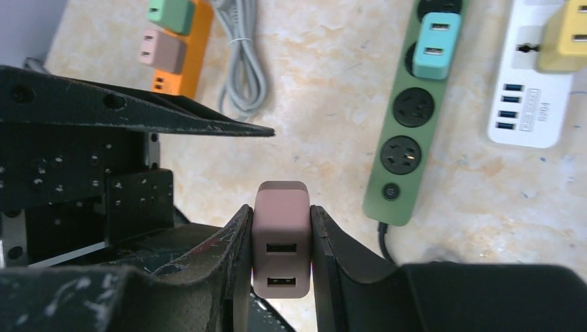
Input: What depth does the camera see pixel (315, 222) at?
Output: 4.6 inches
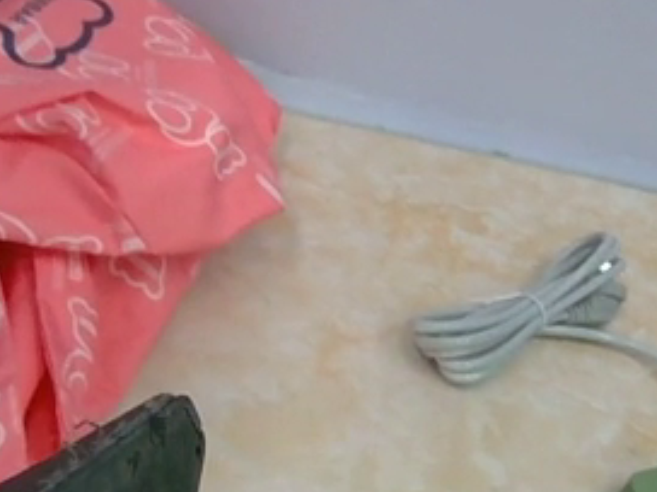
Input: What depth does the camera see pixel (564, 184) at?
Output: 30.6 inches
